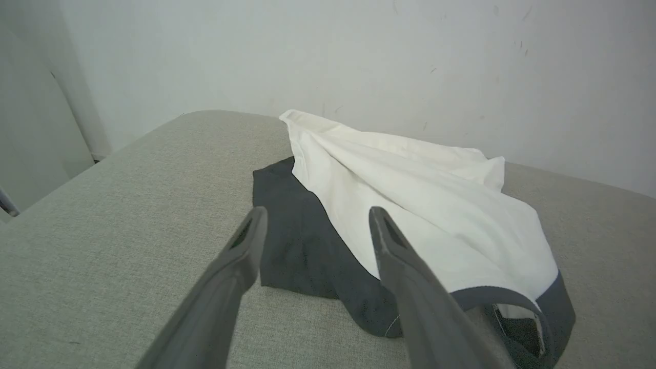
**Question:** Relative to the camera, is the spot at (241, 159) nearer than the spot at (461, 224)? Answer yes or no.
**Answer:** no

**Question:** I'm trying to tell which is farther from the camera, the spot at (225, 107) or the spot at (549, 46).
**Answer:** spot at (225, 107)

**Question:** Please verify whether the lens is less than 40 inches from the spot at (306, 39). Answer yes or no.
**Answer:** yes

